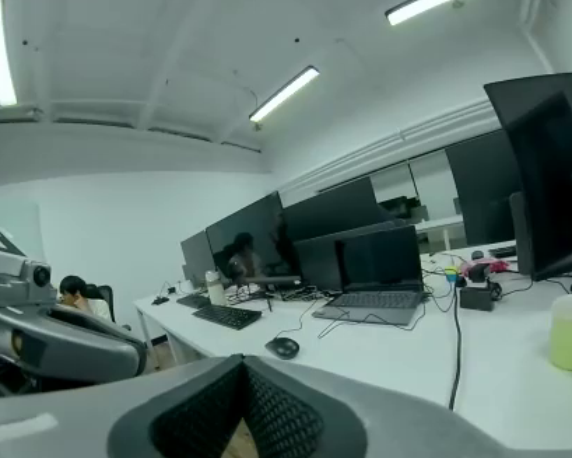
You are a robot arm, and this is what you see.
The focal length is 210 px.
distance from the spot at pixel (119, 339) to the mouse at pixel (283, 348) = 0.436m
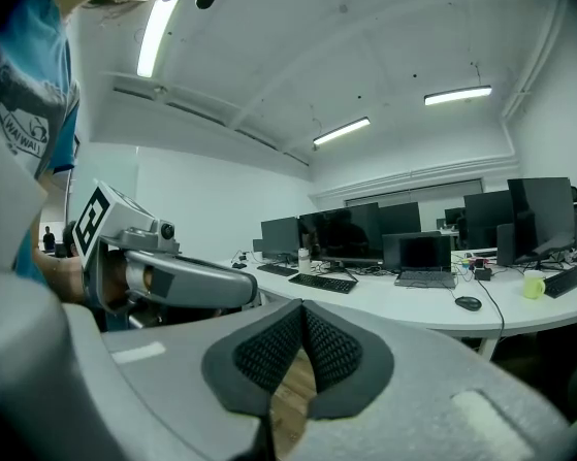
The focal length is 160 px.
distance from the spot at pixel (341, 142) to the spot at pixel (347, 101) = 1.465m
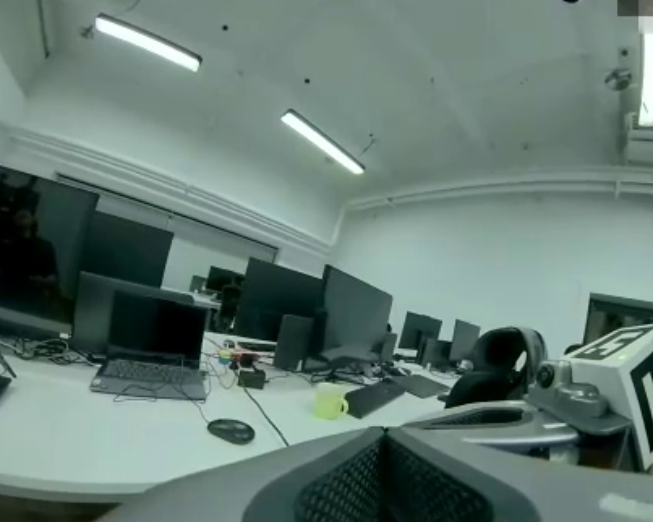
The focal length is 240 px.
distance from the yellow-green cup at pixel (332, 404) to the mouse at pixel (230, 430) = 0.306m
